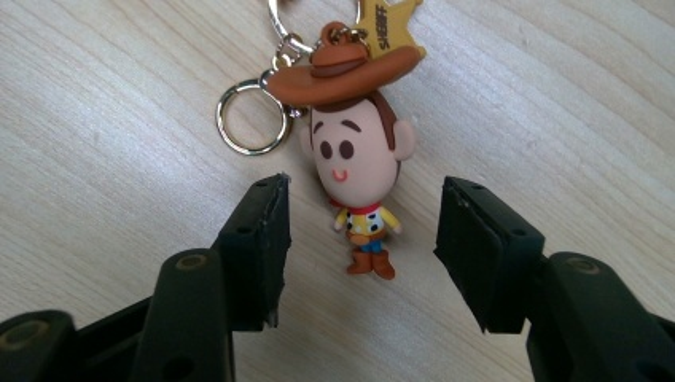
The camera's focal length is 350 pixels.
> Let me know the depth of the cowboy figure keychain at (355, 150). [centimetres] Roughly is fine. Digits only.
9
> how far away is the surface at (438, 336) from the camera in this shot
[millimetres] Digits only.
128
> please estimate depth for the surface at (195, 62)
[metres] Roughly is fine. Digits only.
0.11
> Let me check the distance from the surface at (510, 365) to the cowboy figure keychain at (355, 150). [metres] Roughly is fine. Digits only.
0.11
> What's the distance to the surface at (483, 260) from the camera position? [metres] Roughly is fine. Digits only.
0.07
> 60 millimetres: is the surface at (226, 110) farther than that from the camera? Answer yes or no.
yes
